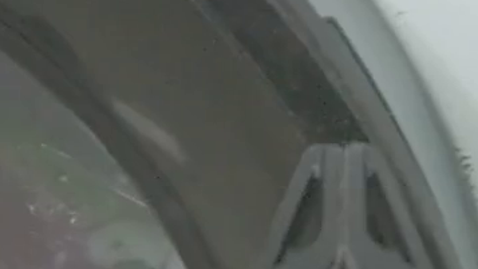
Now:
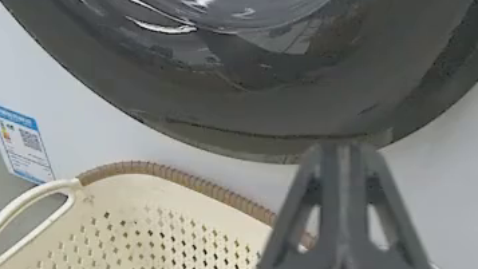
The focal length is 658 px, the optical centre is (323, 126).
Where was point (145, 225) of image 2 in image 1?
out of view
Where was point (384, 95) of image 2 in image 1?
out of view
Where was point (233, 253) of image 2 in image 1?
out of view
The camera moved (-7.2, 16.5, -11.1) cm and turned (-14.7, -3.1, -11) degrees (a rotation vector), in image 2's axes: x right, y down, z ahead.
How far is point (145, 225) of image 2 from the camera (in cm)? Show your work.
In image 1: out of view, so can't triangulate
Depth ~ 66.9 cm
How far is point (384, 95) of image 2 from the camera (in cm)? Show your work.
In image 1: out of view, so can't triangulate
Depth ~ 41.7 cm
